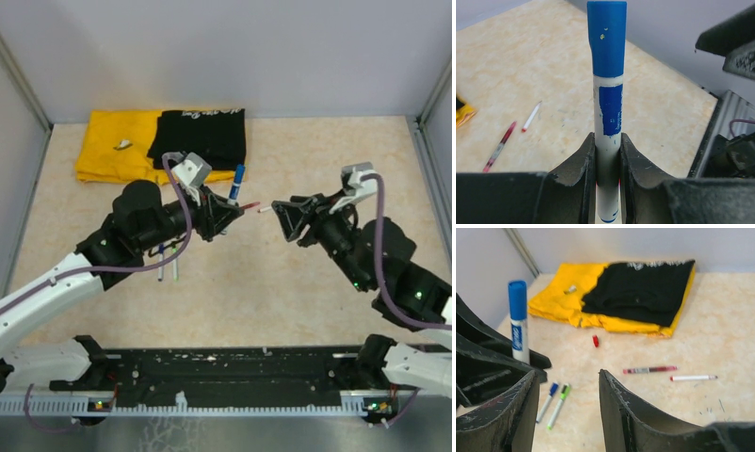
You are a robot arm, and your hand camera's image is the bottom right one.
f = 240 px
the white red-tipped pen located at (693, 378) lateral offset from the gripper axis ... right 24 cm
the maroon pen located at (649, 370) lateral offset from the gripper axis ... right 17 cm
the green-capped pen located at (558, 405) lateral offset from the gripper axis ... left 3 cm
axial distance tip to the white red-tipped pen located at (693, 378) ... 17 cm
jaw tips to the maroon pen located at (649, 370) forward along the approach axis ... 21 cm
